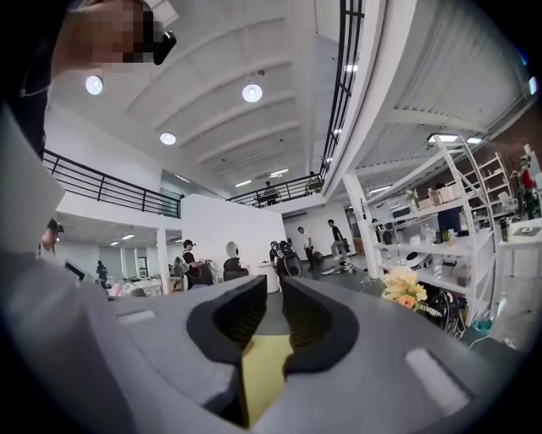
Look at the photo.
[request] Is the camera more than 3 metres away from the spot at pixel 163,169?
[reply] Yes.
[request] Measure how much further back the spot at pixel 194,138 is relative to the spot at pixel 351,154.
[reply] Roughly 2.83 metres.
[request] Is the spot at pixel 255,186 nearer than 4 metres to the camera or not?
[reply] No.
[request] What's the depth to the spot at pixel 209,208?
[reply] Roughly 4.17 metres.
